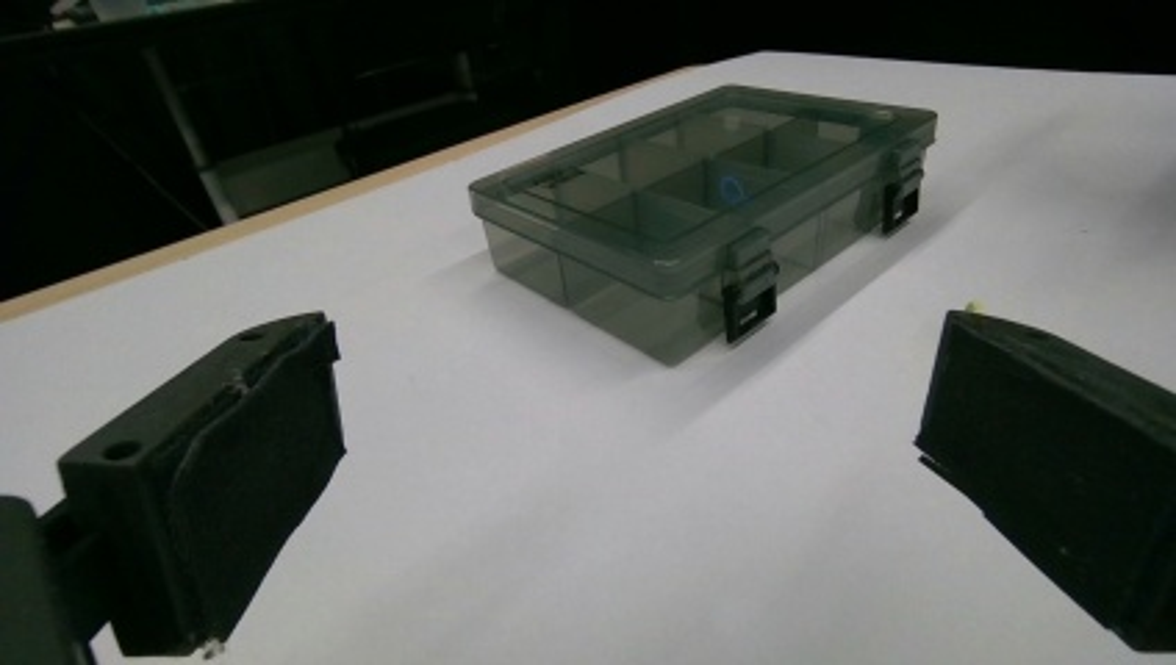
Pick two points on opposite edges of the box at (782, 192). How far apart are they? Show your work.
True size ≈ 20.9 cm
Opposite edges: (533, 288), (932, 136)
Apparent size = √((932 - 533)² + (288 - 136)²) = 427 px
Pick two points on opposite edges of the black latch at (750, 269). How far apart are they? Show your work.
True size ≈ 4.3 cm
Opposite edges: (745, 338), (754, 230)
Apparent size = √((754 - 745)² + (338 - 230)²) = 108 px
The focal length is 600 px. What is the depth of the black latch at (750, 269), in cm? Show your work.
Distance from the camera = focal length · true size / apparent size = 600 · 4.3 / 108 = 23.9 cm
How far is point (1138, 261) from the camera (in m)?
0.256
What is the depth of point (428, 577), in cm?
16.9
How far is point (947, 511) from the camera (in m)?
0.168
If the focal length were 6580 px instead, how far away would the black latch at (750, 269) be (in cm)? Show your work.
Distance from the camera = focal length · true size / apparent size = 6580 · 4.3 / 108 = 262.0 cm
